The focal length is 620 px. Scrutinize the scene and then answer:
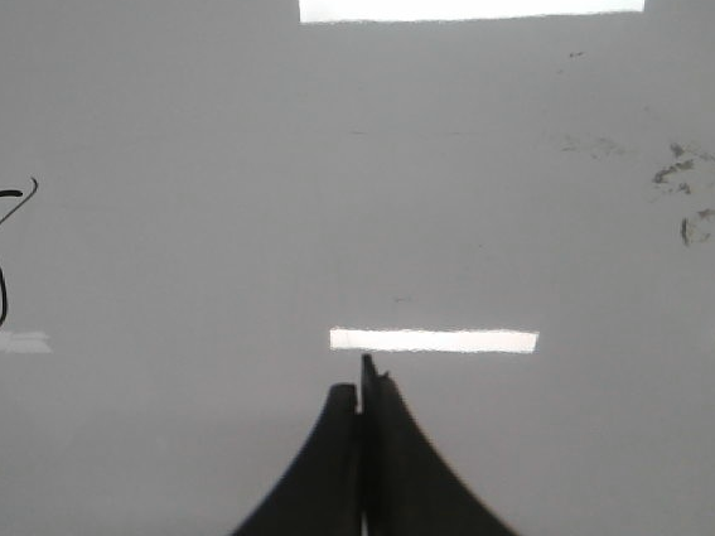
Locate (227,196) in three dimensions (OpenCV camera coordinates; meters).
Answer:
(-0.074, -0.041, 0.355)

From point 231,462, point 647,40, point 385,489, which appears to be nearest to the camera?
point 385,489

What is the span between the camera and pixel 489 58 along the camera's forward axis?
0.362 metres

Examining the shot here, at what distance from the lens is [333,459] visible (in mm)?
85

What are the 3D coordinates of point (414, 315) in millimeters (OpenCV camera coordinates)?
(31, 26, 340)

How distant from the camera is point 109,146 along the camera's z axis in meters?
0.364

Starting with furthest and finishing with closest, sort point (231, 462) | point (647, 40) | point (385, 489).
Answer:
point (647, 40), point (231, 462), point (385, 489)

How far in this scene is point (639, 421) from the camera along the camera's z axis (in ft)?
1.066

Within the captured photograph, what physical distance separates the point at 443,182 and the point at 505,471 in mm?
158

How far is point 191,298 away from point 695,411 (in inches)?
10.76

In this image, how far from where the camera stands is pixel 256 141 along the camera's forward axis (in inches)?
14.17

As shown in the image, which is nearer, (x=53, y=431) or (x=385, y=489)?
(x=385, y=489)

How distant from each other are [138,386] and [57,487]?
66 mm

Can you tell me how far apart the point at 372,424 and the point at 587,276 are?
0.273 meters

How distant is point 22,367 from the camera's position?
13.58 inches

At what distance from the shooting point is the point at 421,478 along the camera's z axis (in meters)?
0.080

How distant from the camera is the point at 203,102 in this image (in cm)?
36.5

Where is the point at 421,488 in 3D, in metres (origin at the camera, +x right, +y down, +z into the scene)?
(0.008, 0.027, 0.078)

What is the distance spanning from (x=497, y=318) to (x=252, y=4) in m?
0.234

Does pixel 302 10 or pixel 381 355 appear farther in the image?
pixel 302 10

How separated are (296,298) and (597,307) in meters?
0.162

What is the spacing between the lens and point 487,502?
0.322m

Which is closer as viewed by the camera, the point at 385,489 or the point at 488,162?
the point at 385,489
